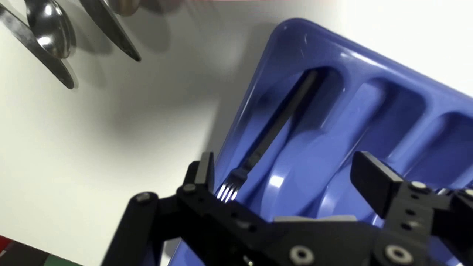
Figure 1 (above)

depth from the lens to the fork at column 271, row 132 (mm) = 264
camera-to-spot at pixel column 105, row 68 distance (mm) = 261
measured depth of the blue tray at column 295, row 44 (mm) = 191
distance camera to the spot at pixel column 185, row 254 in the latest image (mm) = 306
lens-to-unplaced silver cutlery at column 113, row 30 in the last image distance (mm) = 241
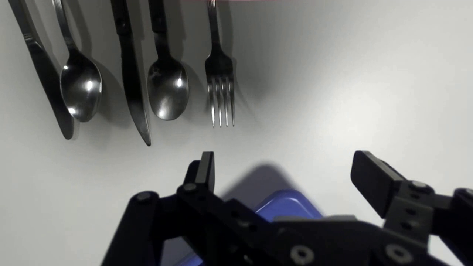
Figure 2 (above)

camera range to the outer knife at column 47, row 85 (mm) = 247
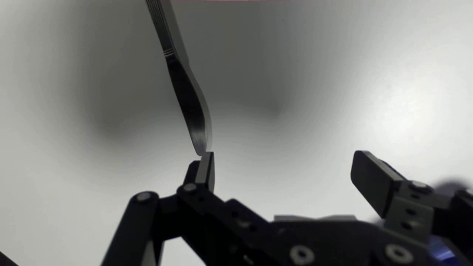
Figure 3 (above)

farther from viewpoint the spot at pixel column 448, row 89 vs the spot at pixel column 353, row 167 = spot at pixel column 448, row 89
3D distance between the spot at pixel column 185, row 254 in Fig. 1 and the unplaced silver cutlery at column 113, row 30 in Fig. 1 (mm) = 260
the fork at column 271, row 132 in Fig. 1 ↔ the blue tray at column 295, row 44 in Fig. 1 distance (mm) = 99
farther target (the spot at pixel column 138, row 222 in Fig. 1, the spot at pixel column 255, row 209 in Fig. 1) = spot at pixel column 255, row 209 in Fig. 1
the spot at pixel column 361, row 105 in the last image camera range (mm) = 222
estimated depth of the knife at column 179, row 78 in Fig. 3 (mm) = 231
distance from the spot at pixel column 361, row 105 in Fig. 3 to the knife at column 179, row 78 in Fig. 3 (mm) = 164
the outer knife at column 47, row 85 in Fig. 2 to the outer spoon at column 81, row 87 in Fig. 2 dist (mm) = 43
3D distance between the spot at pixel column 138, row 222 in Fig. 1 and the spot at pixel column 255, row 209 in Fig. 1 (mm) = 229
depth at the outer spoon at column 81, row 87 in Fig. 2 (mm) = 233
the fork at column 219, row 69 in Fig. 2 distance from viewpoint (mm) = 240
